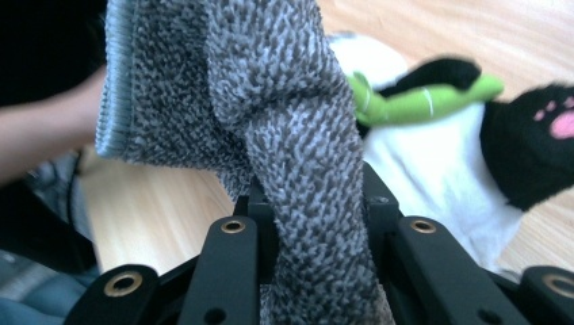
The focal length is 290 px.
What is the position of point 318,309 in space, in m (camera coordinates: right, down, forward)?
(0.008, 0.036, 0.073)

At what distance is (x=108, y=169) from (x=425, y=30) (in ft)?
1.337

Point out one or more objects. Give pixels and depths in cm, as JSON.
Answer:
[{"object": "grey cloth", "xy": [271, 102], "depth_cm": 7.3}]

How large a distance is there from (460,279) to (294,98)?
0.172 ft

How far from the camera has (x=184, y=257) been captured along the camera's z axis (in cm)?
27.4

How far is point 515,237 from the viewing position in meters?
0.209

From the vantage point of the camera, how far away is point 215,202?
294 mm

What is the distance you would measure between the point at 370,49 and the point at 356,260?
1.021ft

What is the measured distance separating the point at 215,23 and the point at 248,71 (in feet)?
0.047

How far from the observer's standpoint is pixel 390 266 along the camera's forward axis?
0.074 metres

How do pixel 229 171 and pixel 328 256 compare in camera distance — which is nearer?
pixel 328 256

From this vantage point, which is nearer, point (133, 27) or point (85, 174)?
point (133, 27)

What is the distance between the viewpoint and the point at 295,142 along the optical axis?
7.2 cm

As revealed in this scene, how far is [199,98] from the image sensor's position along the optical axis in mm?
96

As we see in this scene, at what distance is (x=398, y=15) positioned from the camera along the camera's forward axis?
13.91 inches

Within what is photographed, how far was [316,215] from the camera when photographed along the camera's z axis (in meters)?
0.072

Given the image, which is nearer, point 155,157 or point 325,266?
point 325,266

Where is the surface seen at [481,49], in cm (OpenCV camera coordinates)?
(19.9, -11.6, 29.7)
